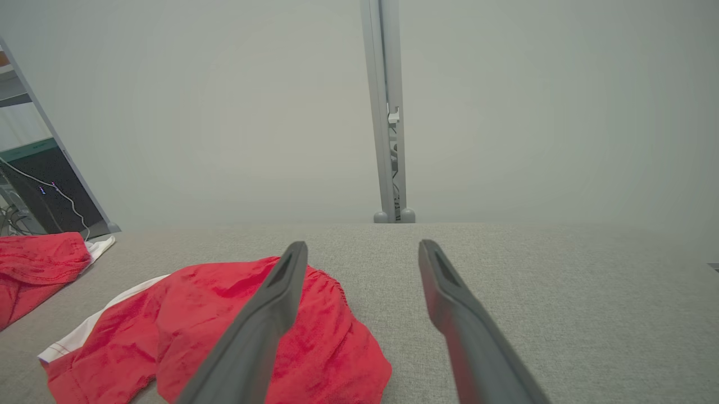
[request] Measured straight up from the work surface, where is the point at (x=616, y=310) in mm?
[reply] Approximately 0 mm.
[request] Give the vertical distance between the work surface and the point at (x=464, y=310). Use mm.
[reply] Approximately 153 mm.
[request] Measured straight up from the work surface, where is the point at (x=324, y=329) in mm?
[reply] Approximately 56 mm.
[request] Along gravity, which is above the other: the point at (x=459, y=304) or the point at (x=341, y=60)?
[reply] The point at (x=341, y=60).
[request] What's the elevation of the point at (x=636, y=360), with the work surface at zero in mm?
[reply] Approximately 0 mm.
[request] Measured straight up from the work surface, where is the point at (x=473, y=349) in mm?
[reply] Approximately 152 mm.
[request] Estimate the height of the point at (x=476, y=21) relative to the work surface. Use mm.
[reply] Approximately 295 mm.
